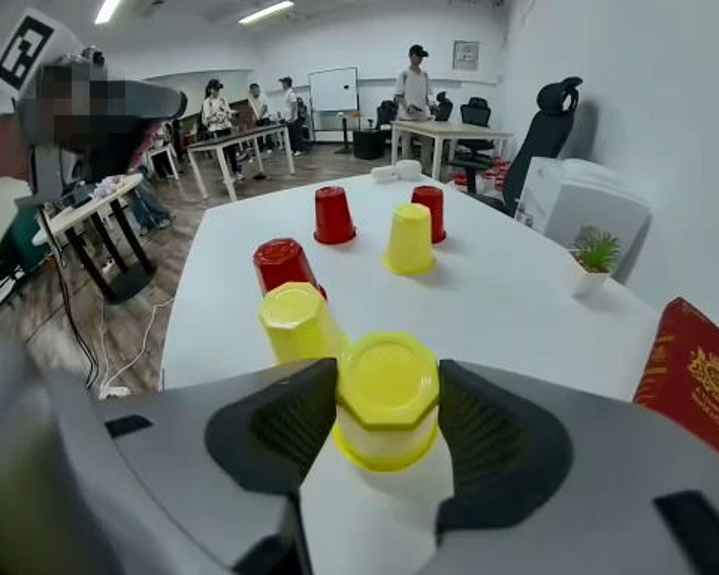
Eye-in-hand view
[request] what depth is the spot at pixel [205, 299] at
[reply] It's roughly 0.9 feet from the lens.
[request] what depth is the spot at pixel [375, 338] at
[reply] It's roughly 0.4 feet from the lens.
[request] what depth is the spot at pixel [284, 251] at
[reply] It's roughly 0.7 feet from the lens.
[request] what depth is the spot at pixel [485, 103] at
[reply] It's roughly 8.3 feet from the lens.
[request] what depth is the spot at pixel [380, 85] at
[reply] It's roughly 11.7 feet from the lens.
